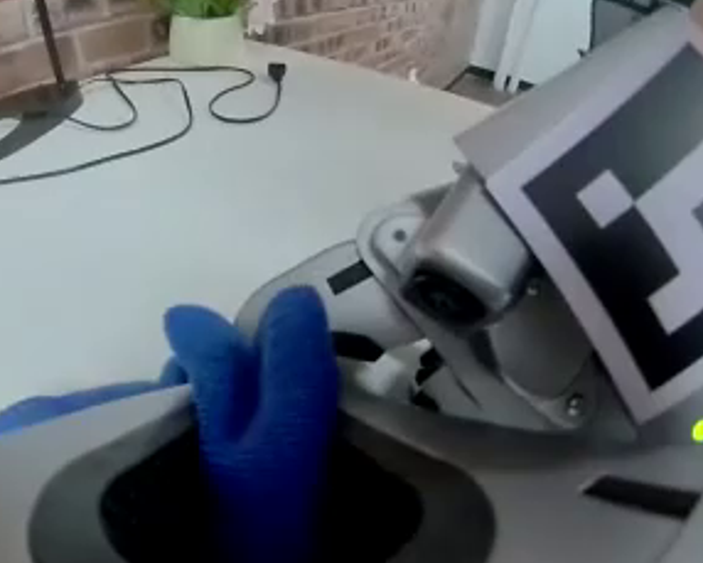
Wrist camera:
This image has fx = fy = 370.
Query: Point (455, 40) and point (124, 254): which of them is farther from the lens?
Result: point (455, 40)
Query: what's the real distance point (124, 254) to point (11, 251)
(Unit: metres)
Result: around 0.086 meters
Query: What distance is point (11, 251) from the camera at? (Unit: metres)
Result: around 0.187 meters
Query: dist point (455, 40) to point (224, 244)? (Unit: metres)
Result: around 2.794 meters
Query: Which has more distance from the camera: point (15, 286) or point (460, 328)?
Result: point (15, 286)
